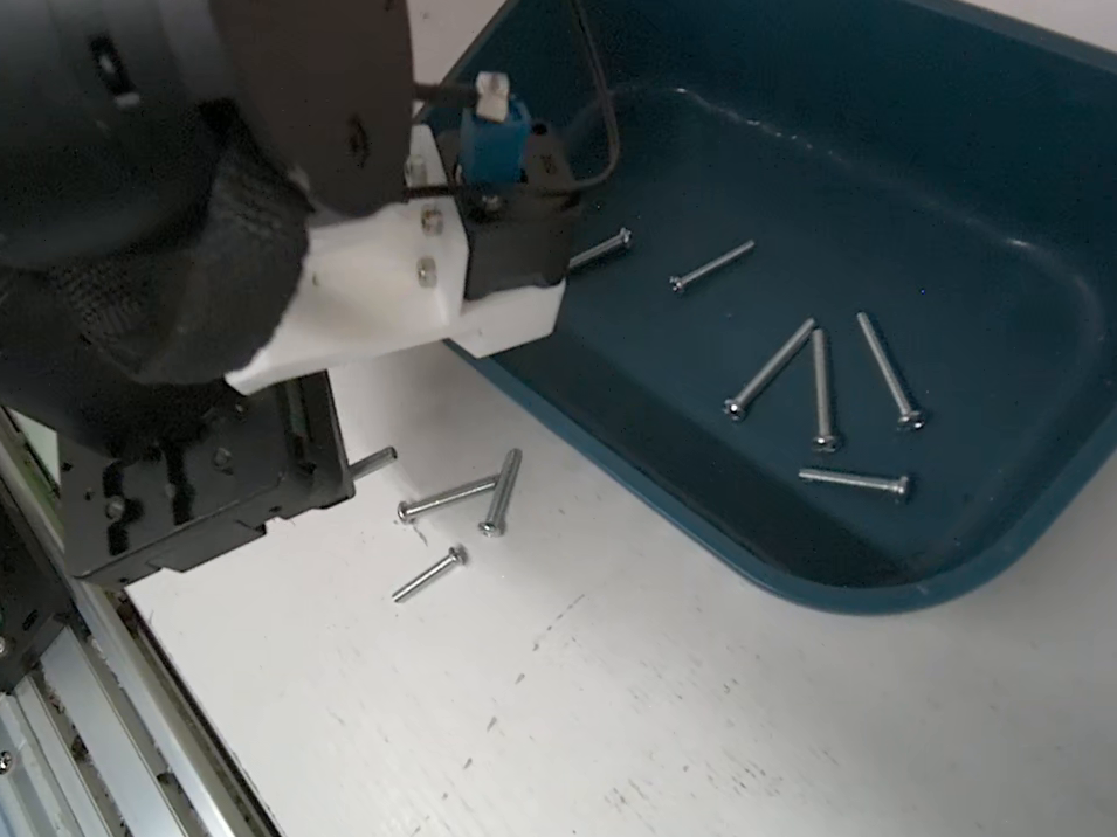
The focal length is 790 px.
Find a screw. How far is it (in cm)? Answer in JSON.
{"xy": [804, 331], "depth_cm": 28.5}
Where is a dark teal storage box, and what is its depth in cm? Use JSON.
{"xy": [967, 175], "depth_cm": 27.0}
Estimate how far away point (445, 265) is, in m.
0.188
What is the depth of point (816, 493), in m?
0.270
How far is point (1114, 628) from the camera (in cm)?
22.8
